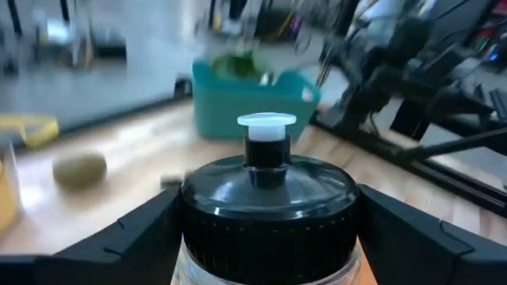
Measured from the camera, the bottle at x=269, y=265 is 78 mm away.
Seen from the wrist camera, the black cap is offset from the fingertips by 3 mm to the left.
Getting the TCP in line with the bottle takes 3 mm to the left and 3 mm down.
